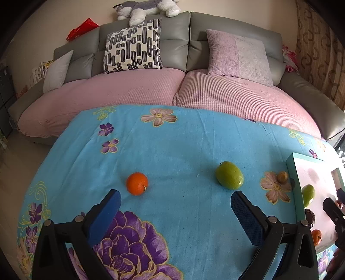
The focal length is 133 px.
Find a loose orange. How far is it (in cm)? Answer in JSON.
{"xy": [137, 183], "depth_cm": 18.4}
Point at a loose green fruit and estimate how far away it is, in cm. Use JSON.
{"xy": [229, 178], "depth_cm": 18.9}
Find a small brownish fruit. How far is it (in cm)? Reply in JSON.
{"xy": [282, 177], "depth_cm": 19.6}
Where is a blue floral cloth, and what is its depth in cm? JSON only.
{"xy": [172, 151], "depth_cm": 25.4}
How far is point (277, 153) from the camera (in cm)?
25.1
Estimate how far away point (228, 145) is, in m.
0.266
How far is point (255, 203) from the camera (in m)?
0.181
